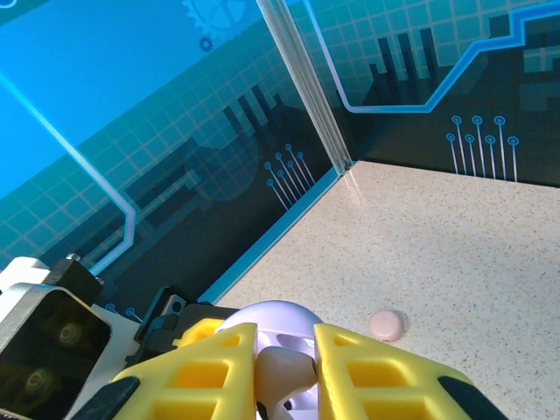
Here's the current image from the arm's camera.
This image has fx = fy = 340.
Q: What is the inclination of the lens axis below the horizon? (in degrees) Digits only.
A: 32
